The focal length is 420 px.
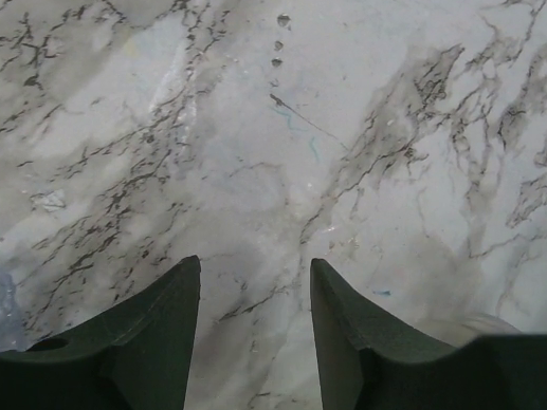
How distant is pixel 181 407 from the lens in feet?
0.385

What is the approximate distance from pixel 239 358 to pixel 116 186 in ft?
0.284

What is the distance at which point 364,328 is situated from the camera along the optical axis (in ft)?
0.275

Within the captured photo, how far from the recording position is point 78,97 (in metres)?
0.153

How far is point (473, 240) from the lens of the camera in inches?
8.65

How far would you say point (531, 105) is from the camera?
0.236m

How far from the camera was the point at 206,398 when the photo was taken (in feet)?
0.553

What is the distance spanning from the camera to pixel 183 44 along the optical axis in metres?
0.167

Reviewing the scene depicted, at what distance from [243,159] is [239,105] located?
23 mm

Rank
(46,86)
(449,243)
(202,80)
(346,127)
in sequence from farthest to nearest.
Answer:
1. (449,243)
2. (346,127)
3. (202,80)
4. (46,86)

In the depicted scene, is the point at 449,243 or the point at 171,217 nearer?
the point at 171,217

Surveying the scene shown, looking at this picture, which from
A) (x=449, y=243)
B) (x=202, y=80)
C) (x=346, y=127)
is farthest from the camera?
(x=449, y=243)

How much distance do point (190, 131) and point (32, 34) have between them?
0.065 meters

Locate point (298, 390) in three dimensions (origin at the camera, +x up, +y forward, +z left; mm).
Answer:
(-83, 183, -11)

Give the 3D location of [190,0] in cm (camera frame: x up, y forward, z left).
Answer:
(8.3, 16.8, 3.3)

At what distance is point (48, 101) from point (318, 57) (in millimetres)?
113

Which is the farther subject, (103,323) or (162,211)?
(162,211)

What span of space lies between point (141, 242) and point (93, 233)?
0.058ft

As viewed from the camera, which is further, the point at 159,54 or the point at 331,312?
the point at 159,54

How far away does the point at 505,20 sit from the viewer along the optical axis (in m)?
0.229

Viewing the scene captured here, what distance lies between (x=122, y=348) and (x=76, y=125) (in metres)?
0.107

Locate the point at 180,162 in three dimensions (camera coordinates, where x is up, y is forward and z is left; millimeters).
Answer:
(17, 166, 37)

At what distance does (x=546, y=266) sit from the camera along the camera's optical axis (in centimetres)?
24.0
